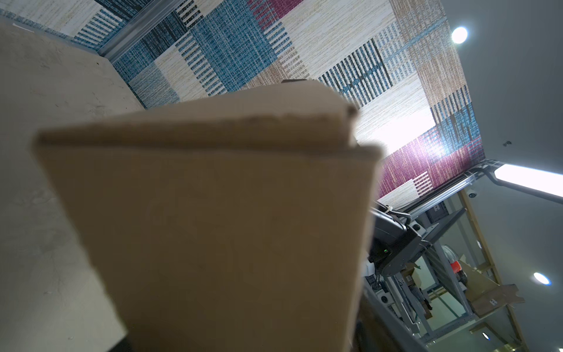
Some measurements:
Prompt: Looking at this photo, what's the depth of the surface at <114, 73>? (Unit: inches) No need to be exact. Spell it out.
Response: Twenty-three inches

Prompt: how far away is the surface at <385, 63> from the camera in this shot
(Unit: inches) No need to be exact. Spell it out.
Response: Twenty-six inches

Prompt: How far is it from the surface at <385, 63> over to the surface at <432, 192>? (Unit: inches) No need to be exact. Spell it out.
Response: Twenty inches

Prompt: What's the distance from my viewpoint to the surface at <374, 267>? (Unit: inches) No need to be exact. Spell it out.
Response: Seventeen inches

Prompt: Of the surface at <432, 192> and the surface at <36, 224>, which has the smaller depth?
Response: The surface at <36, 224>

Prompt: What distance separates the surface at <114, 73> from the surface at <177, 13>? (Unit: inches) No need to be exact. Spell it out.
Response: Ten inches

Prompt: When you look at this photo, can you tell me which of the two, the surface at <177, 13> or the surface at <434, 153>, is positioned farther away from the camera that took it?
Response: The surface at <434, 153>

